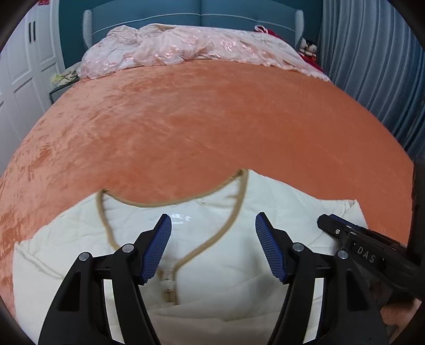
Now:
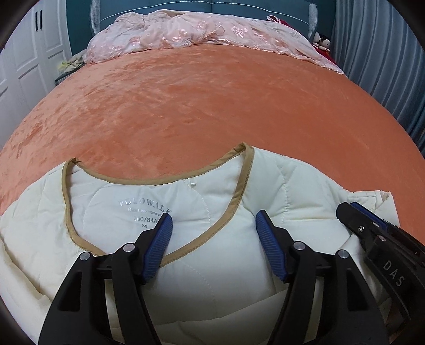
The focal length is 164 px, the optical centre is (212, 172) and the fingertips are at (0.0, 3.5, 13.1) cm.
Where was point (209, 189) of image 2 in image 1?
[215, 205]
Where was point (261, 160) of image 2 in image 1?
[255, 180]
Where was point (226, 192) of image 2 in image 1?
[227, 207]
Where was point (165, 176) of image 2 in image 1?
[182, 199]
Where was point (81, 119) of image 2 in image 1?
[95, 148]
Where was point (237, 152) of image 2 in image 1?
[234, 178]
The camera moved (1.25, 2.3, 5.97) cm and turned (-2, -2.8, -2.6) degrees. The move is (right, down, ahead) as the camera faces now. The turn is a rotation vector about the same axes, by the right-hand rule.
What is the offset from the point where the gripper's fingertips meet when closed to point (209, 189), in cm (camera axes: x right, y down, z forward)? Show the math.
Match in image 1: (215, 205)
Lens distortion: too large to triangulate
Depth by eye ≈ 12.4 cm
Right of the camera = (x - centre x) * depth / focal length = (209 - 212) * 12.4 / 164 = -0.2 cm
Down from the camera = (y - centre y) * depth / focal length = (189 - 172) * 12.4 / 164 = 1.3 cm
Offset = (right, down, depth) - fingertips = (-0.2, 1.3, 12.4) - (0.0, 3.5, 13.1) = (-0.2, -2.2, -0.7) cm
If I closed now, would that point be between the fingertips? no
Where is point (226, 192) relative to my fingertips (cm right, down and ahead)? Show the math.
Match in image 1: (227, 207)
Lens distortion: too large to triangulate
Depth by eye ≈ 12.2 cm
Right of the camera = (x - centre x) * depth / focal length = (226 - 212) * 12.2 / 164 = 1.0 cm
Down from the camera = (y - centre y) * depth / focal length = (192 - 172) * 12.2 / 164 = 1.5 cm
Offset = (right, down, depth) - fingertips = (1.0, 1.5, 12.2) - (0.0, 3.5, 13.1) = (1.0, -2.0, -0.9) cm
If I closed now, would that point be between the fingertips? no
